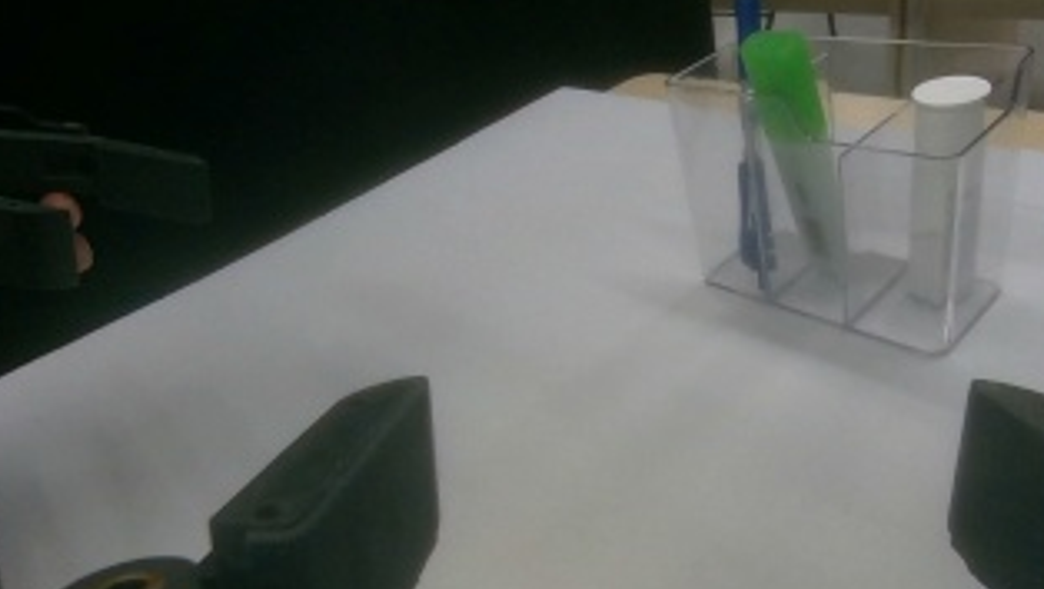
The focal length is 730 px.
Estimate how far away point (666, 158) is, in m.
0.494
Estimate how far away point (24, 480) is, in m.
0.357
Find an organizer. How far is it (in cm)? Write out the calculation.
Location: (849, 221)
Edge pixels: (689, 187), (1011, 199)
Size in pixels = √((1011 − 689)² + (199 − 187)²) = 322 px
Physical size ≈ 13.1 cm
Depth = focal length × physical size ÷ size in pixels = 730 × 13.1 ÷ 322 = 29.7 cm
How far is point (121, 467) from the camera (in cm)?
34.9
